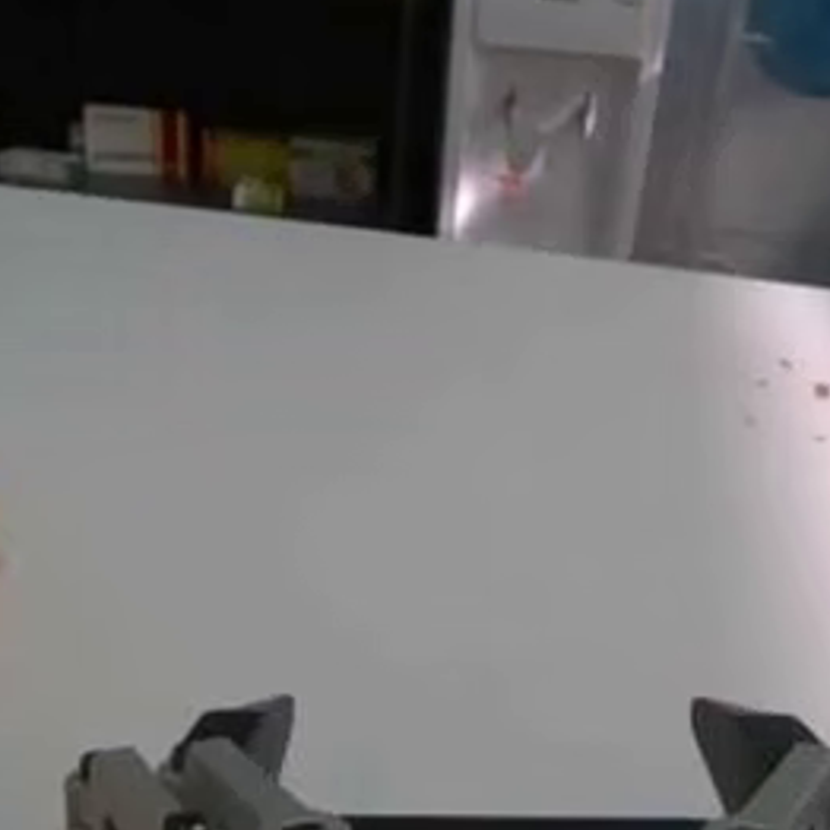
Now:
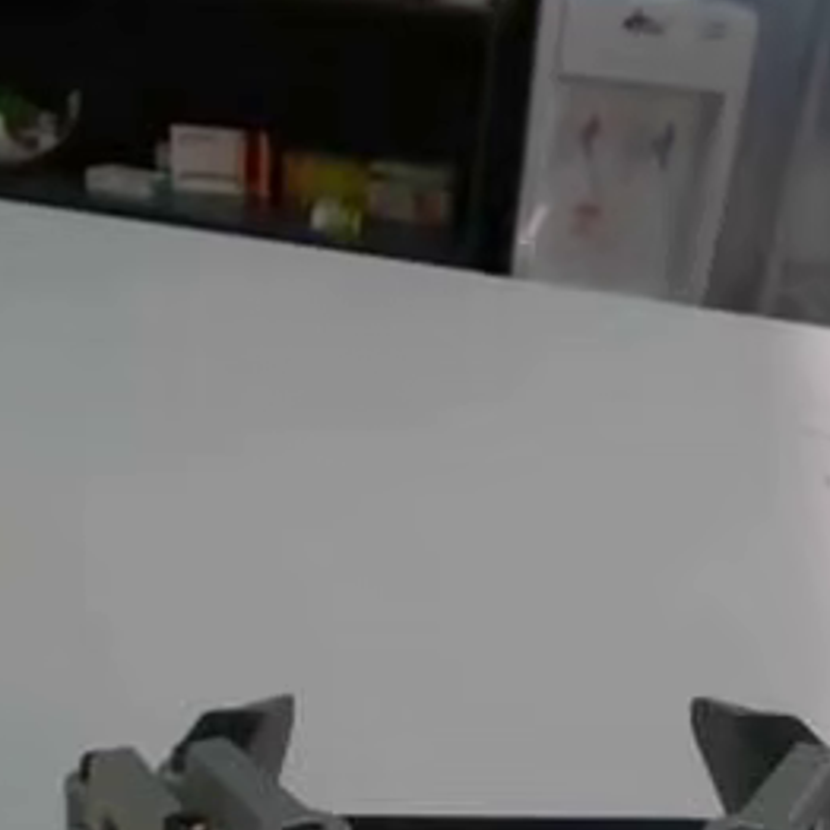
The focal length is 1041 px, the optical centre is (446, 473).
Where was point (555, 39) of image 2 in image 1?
[471, 10]
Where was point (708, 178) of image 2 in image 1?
[627, 146]
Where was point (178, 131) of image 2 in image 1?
[92, 111]
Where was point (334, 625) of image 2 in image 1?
[258, 579]
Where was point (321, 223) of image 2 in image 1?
[243, 202]
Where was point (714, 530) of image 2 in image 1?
[638, 473]
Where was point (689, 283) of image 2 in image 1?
[613, 250]
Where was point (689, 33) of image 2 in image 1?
[604, 0]
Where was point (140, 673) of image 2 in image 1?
[59, 633]
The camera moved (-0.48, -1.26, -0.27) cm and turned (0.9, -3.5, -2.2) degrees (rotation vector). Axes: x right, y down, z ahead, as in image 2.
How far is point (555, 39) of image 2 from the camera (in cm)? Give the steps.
In image 1: (471, 10)
Lens distortion: small
Corrected for the turn = (471, 10) rotated by (-0.9, 3.5, 2.2) degrees = (552, 30)
Shift in y = 30 - 39 = -9 px, too small to triangulate
Depth by eye ~ 142.8 cm
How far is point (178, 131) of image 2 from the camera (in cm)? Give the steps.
In image 1: (92, 111)
Lens distortion: small
Corrected for the turn = (92, 111) rotated by (-0.9, 3.5, 2.2) degrees = (177, 124)
Shift in y = 124 - 131 = -7 px, too small to triangulate
Depth by eye ~ 186.9 cm
